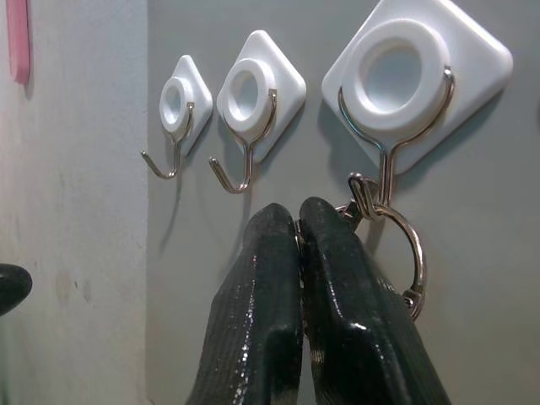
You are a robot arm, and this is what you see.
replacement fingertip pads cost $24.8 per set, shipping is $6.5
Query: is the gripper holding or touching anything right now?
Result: looks like the metal ring
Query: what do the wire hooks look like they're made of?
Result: They look like shiny metal.
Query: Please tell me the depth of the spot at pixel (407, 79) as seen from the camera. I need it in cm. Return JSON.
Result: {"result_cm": 9.0}
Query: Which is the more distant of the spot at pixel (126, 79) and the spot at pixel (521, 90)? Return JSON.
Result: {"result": "spot at pixel (126, 79)"}
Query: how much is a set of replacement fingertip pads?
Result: $24.8 per set
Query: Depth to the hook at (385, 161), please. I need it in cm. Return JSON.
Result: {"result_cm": 10.0}
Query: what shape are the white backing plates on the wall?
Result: diamond, with rounded corners
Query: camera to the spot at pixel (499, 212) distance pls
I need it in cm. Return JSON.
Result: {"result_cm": 8.1}
